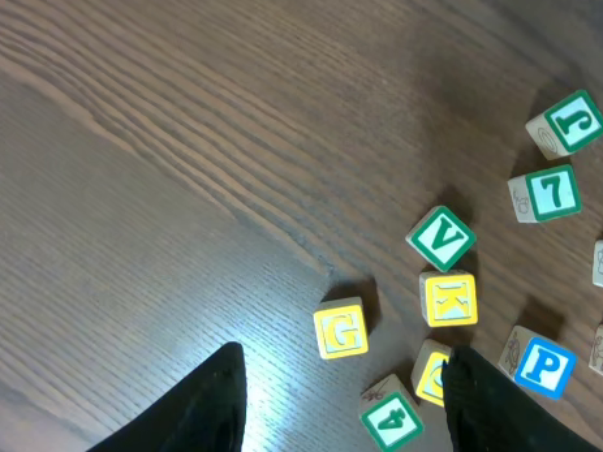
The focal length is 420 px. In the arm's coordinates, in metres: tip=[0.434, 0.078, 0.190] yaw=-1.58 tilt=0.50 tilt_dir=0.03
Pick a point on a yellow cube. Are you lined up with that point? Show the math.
Yellow cube: pixel (340, 317)
Going straight down, the gripper lands at: (345, 279)
Error right in the image ≈ -0.003 m
Error up in the image ≈ -0.020 m
Image right, in the arm's axes = (cos(yaw), sin(yaw)) = (cos(-1.58), sin(-1.58)) = (-0.009, -1.000)
Image up, in the arm's axes = (-sin(yaw), cos(yaw)) = (1.000, -0.009)
Move = error right × image right + error up × image up = -0.003 × (-0.009, -1.000) + (-0.020) × (1.000, -0.009) = (-0.020, 0.003) m
Target = tip + move = (0.434, 0.078) + (-0.020, 0.003) = (0.414, 0.081) m
Distance to move = √((-0.020)² + 0.003²) = 0.02022 m
Lined up (within 0.02 m)? 0.02022 ≥ 0.02, so no
